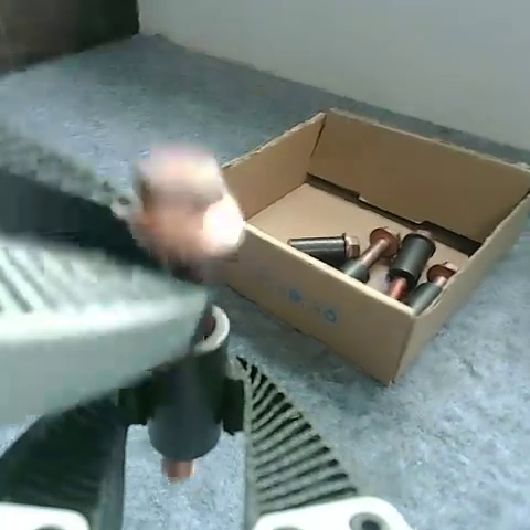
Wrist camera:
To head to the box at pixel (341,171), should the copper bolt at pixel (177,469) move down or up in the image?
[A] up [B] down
A
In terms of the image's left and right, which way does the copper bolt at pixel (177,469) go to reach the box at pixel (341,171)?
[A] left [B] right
B
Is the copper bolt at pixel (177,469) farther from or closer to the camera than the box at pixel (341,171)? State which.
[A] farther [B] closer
B
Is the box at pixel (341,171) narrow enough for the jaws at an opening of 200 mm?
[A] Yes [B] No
A
